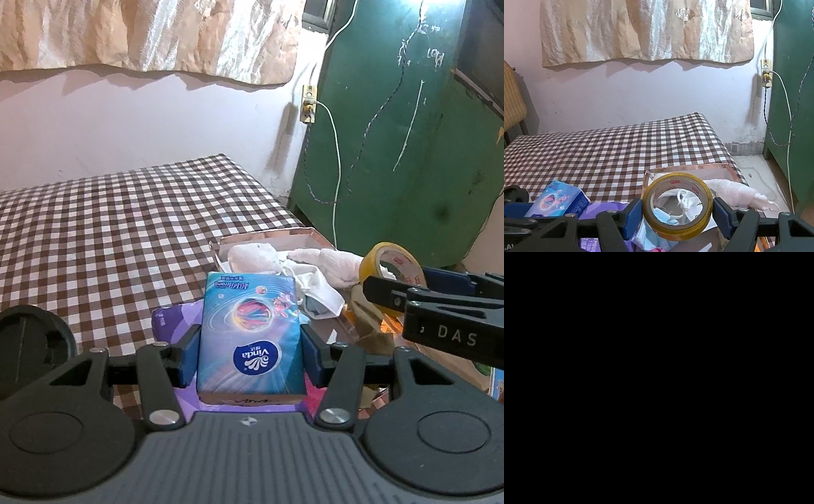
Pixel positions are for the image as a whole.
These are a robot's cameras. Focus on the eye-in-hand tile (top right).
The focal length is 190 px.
(1) Estimate the real-world distance between pixel (632, 121) and pixel (687, 62). I need it in millimetres.
Solution: 493
(2) For this photo, is pixel (757, 208) or pixel (575, 74) closer to the camera?
Solution: pixel (757, 208)
(3) How far from the camera would you say pixel (771, 98) is? I need it in millimetres.
Solution: 997
(4) How far would I have to move to get from pixel (771, 98) to pixel (729, 67) in a straight line? I need it in millimetres.
Solution: 312
